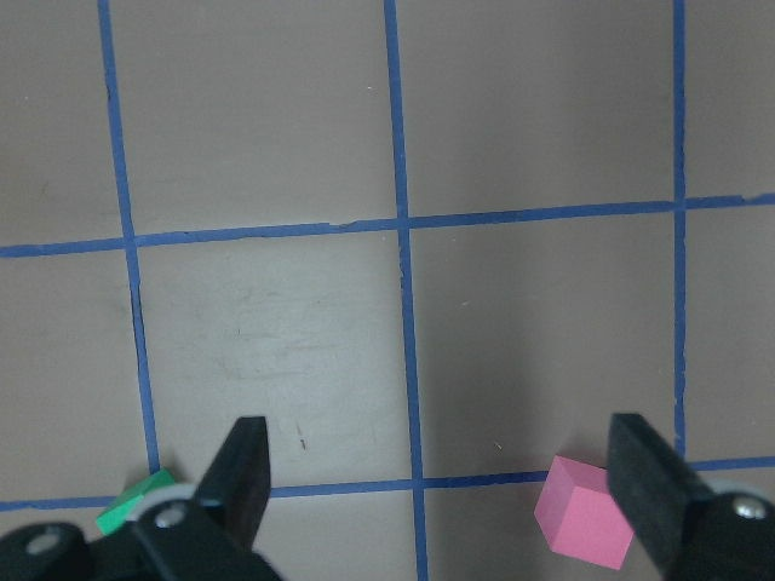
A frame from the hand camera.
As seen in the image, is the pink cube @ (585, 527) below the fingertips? yes
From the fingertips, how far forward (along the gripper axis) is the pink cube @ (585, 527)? 26.1 cm
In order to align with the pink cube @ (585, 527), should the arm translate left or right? right
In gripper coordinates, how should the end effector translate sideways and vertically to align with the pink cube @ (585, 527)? right: 13.4 cm, then down: 21.0 cm
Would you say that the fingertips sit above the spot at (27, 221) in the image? no
